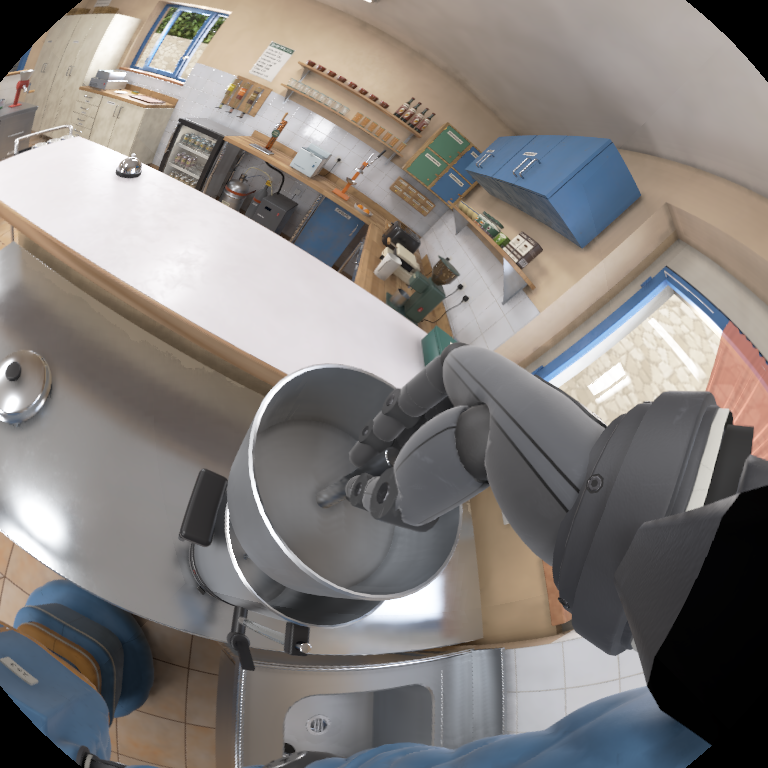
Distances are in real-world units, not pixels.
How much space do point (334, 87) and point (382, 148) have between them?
859 mm

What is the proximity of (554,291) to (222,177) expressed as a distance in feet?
10.835

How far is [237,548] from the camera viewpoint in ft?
1.251

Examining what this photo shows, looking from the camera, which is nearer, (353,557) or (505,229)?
(353,557)

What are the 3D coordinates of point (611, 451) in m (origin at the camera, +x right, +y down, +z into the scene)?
(0.045, 0.013, 0.045)

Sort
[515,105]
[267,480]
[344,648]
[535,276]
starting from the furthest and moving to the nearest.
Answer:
[515,105] > [535,276] > [344,648] > [267,480]

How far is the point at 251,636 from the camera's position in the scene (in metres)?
0.373

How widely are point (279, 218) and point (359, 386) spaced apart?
2809mm

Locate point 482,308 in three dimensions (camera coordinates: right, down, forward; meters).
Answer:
(0.528, -0.405, 1.483)

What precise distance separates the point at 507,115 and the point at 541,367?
252.8 centimetres

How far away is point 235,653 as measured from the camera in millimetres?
388

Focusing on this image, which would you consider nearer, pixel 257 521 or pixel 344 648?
pixel 257 521

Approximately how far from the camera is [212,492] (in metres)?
0.224

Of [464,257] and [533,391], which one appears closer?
[533,391]

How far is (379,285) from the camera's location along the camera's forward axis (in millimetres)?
1546

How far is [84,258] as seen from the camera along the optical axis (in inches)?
11.27

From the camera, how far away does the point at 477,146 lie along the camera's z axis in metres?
2.203

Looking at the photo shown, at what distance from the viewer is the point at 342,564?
18.7 centimetres

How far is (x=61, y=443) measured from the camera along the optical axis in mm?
315

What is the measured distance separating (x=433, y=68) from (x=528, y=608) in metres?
3.893

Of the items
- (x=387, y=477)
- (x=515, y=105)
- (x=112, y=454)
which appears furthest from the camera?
(x=515, y=105)

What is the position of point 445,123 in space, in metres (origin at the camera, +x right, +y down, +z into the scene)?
(0.569, -2.409, 1.927)

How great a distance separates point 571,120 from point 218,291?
2.287m
